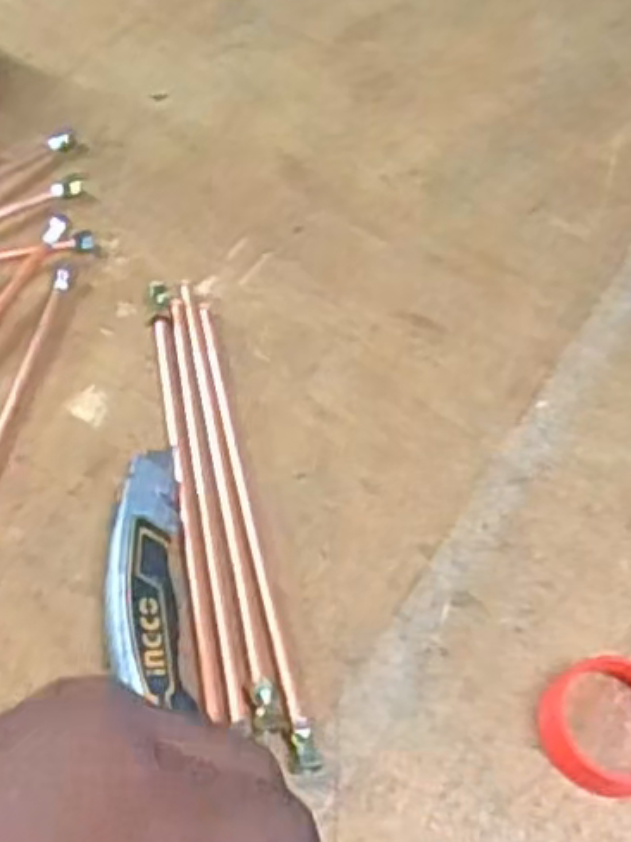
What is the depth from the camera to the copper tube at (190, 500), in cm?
62.7
